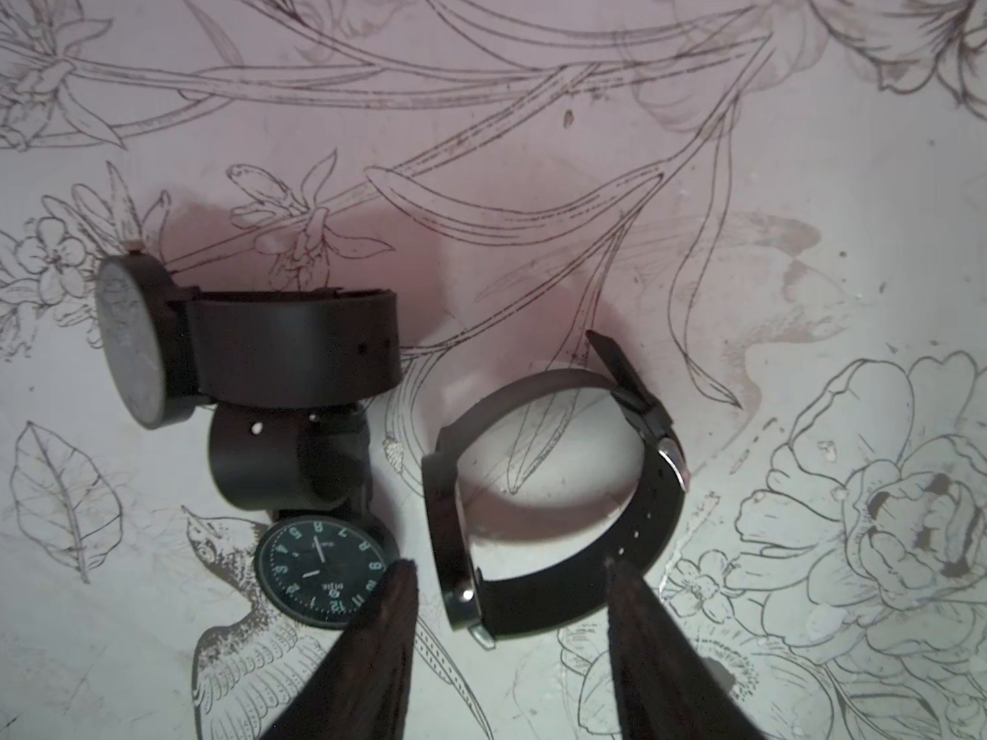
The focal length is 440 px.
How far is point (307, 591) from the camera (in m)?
0.13
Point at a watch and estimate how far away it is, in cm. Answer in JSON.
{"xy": [529, 603], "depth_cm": 12.3}
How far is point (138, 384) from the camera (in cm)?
10.6
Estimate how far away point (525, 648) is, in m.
0.15
